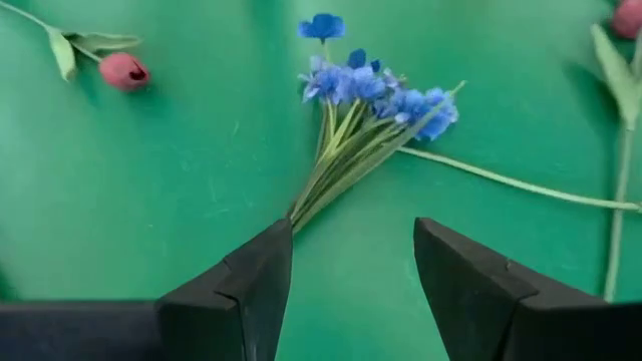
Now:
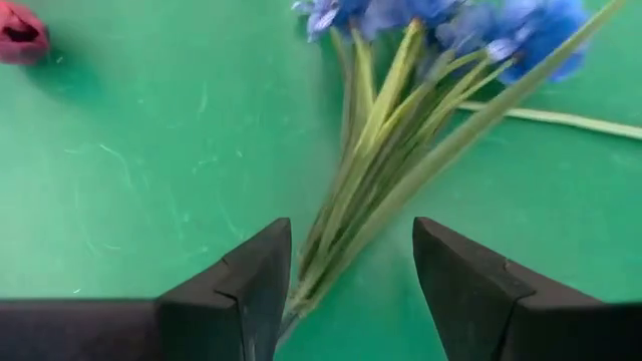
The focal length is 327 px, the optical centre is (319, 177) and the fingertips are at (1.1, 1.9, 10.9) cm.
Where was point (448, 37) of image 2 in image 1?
[381, 107]
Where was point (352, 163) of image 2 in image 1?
[317, 167]
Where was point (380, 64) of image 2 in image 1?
[339, 117]
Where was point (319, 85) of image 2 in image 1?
[307, 123]
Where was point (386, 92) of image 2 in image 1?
[342, 133]
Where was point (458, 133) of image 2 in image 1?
[374, 156]
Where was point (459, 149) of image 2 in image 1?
[374, 164]
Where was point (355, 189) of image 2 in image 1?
[316, 181]
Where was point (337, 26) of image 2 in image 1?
[321, 94]
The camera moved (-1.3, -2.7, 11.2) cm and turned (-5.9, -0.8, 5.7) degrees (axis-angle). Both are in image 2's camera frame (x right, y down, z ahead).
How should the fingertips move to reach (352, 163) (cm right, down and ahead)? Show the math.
Same point in image 1: (317, 167)
Lens distortion: small
With the camera's turn undone = (317, 167) rotated by (5.9, 0.8, -5.7) degrees = (319, 133)
Shift in x = 319 − 352 = -33 px
Pixels from centre = 319 − 319 = 0 px
Depth = (focal length × move right − pixels from centre × move ahead) ÷ shift = (327 × (-1.3) − 0 × 11.2) ÷ (-33) = (-425.1 − 0) ÷ (-33) = -425.1 ÷ (-33) = 12.9 cm
Right of the camera = (x − centre x) × depth ÷ focal length = (352 − 319) × 12.9 ÷ 327 = 1.3 cm
Down from the camera = (y − centre y) × depth ÷ focal length = (163 − 177) × 12.9 ÷ 327 = -0.6 cm
From the fingertips = (right, down, depth) − fingertips = (1.3, -0.6, 12.9) − (1.1, 1.9, 10.9) = (0.2, -2.5, 2.0) cm
Between the fingers? no
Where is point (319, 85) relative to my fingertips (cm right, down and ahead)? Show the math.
Same point in image 1: (307, 123)
Lens distortion: small, but the shift is too small to rely on once the turn is undone
Estimated depth ≈ 17.4 cm
Right of the camera = (x − centre x) × depth ÷ focal length = (319 − 319) × 17.4 ÷ 327 = 0.0 cm
Down from the camera = (y − centre y) × depth ÷ focal length = (85 − 177) × 17.4 ÷ 327 = -4.9 cm
From the fingertips = (right, down, depth) − fingertips = (0.0, -4.9, 17.4) − (1.1, 1.9, 10.9) = (-1.1, -6.8, 6.5) cm
Between the fingers? no
